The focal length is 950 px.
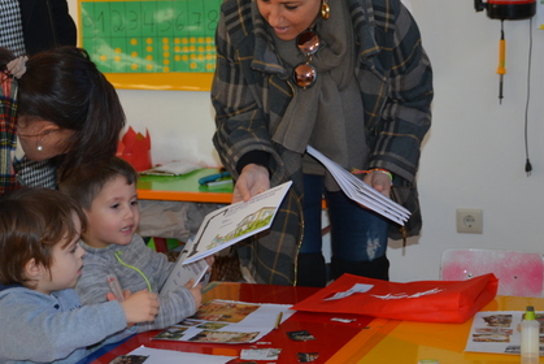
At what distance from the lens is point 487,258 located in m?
2.68

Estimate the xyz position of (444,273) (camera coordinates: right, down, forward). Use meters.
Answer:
(0.49, 0.26, 2.70)

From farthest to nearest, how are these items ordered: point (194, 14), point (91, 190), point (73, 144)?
point (194, 14)
point (91, 190)
point (73, 144)

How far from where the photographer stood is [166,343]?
205cm

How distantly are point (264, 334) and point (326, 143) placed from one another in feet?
2.19

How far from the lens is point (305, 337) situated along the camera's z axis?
80.1 inches

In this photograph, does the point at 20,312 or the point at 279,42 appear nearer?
the point at 20,312

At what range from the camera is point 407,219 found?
8.43ft

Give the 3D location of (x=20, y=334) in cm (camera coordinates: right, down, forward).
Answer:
(-51, 31, 189)

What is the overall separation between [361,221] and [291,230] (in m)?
0.19

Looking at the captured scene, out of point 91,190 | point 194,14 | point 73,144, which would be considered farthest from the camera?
point 194,14

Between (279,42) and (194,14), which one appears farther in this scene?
(194,14)

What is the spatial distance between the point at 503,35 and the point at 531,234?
806 mm

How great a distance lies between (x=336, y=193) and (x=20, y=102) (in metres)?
1.05

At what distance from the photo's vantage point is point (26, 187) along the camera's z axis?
215 cm

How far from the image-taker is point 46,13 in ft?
8.92

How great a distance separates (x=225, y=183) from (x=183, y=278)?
140 cm

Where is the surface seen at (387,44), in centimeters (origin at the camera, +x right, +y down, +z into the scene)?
(31, -37, 253)

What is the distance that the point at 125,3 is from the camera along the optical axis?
4148 mm

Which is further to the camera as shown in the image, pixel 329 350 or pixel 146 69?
pixel 146 69

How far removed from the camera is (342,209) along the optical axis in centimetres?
259

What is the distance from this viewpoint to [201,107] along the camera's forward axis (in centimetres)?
416

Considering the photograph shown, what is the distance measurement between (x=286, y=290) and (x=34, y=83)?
93 cm
